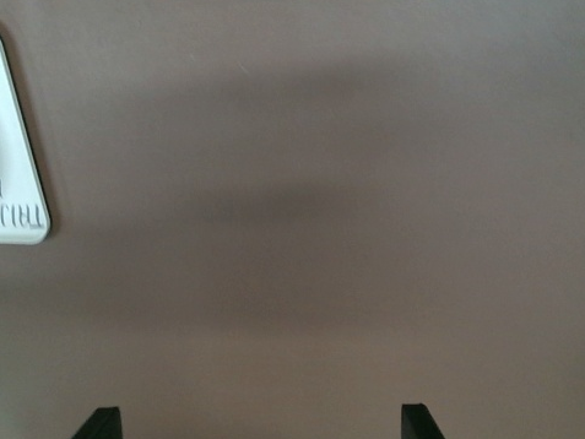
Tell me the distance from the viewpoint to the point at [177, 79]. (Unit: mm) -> Its depth is about 499 millimeters.
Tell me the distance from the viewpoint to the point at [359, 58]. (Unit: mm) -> Its depth is about 452 millimeters.
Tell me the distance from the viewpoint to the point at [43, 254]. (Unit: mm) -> Its depth is about 622 millimeters.
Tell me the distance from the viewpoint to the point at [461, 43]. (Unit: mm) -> Its depth is about 428 millimeters.
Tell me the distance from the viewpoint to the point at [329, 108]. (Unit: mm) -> Its depth is about 474 millimeters.
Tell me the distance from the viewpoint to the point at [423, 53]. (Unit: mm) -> Its depth is about 438 millimeters.
